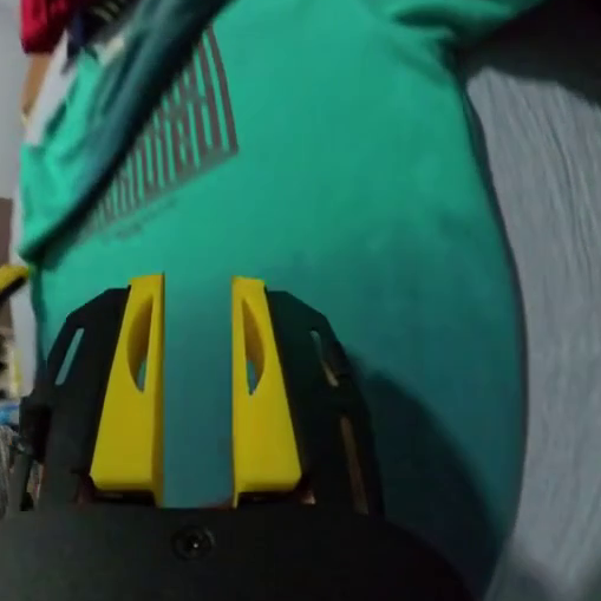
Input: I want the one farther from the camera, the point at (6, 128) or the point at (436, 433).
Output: The point at (6, 128).
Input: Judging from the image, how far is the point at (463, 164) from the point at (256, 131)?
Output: Roughly 141 mm.
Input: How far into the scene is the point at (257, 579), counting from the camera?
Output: I'd say 41 mm.
